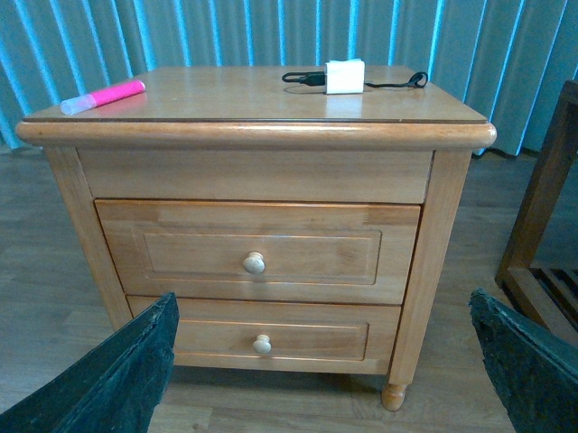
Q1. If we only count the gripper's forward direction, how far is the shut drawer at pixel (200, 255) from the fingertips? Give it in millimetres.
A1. 287mm.

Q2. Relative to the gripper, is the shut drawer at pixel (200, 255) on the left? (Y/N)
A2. Y.

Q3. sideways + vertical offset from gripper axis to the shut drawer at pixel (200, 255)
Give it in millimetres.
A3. Left: 120mm / down: 190mm.

